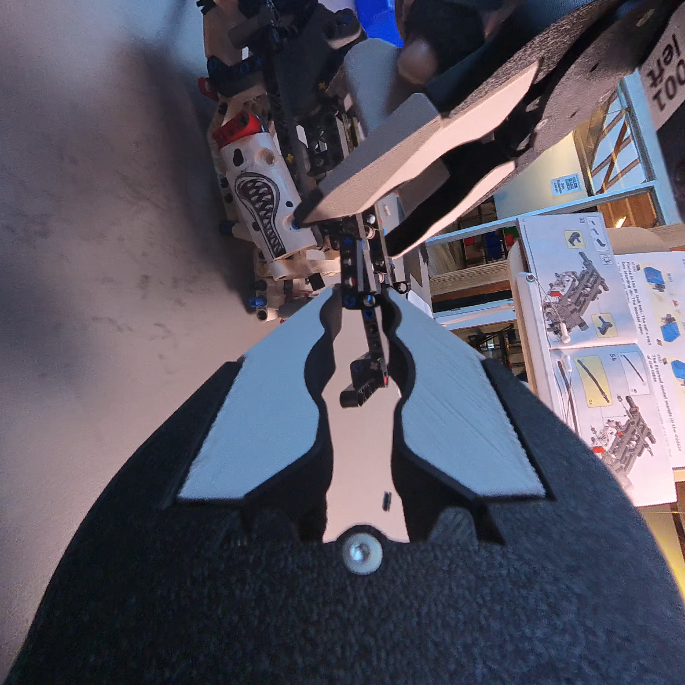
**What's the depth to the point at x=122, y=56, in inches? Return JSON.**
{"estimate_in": 5.7}

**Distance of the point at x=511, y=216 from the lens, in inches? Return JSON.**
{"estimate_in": 155.1}

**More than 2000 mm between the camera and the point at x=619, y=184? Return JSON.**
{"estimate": true}

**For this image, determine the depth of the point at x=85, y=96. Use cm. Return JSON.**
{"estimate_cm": 13.1}

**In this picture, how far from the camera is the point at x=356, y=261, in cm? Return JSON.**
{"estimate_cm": 14.6}

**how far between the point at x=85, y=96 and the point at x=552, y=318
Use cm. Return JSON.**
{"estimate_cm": 49.2}

